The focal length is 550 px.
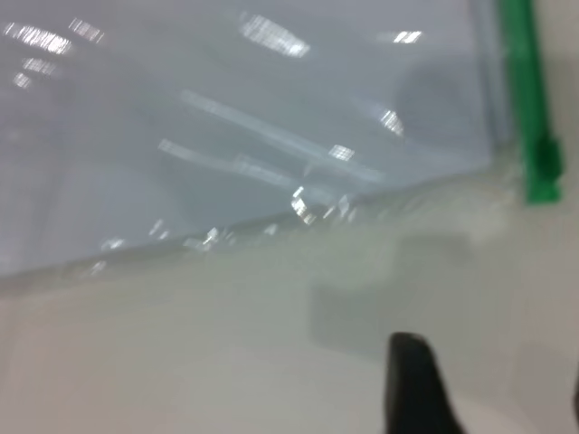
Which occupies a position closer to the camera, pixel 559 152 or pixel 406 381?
pixel 406 381

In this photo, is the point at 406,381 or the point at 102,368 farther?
the point at 102,368

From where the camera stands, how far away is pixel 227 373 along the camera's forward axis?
21.4cm

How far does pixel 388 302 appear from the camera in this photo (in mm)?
196

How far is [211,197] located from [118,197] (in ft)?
0.118

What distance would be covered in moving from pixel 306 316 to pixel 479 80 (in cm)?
10.1

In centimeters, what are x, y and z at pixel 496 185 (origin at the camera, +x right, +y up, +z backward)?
(6.9, 1.2, -18.2)

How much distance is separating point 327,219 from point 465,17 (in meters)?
0.078

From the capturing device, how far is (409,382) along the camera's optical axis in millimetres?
102

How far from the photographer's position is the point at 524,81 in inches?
7.05

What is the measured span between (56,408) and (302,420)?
0.340ft

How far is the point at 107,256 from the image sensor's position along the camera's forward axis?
21.4cm

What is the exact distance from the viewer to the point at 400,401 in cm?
9.6

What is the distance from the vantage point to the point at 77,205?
0.693ft

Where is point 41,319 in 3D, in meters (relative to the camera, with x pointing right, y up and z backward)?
(-0.099, -0.040, -0.225)

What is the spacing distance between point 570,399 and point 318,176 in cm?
11.6

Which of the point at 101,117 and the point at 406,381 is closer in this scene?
the point at 406,381

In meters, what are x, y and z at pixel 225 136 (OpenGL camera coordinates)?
(-0.021, 0.030, -0.195)

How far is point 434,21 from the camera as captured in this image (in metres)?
0.174

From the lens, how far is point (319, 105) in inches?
7.34

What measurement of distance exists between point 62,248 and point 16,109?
55mm
